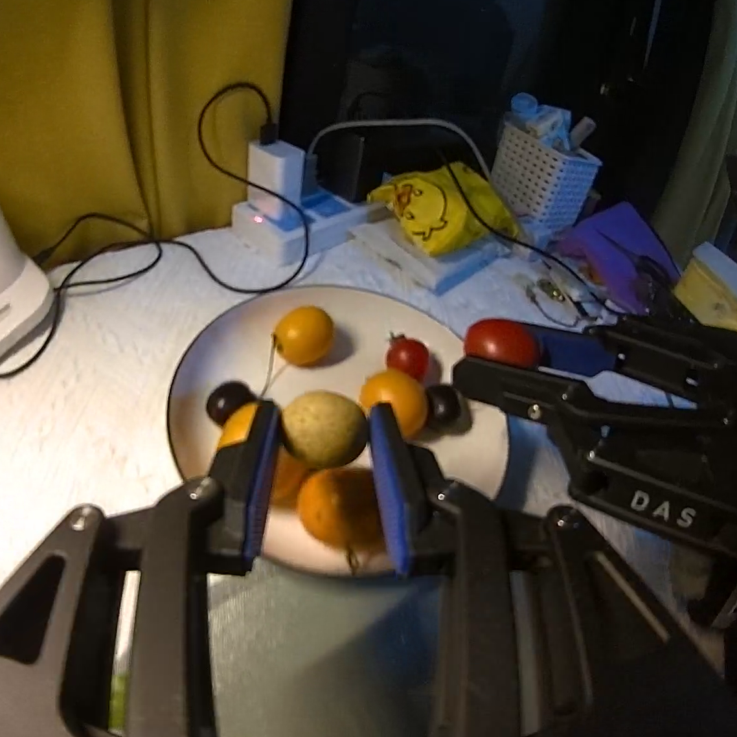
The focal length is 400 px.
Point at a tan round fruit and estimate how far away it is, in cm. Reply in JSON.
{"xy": [323, 428], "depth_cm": 10.8}
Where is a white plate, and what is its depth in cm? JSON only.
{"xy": [479, 460], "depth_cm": 18.4}
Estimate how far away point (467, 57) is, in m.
0.458
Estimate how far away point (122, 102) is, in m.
0.216
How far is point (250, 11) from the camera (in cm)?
20.5
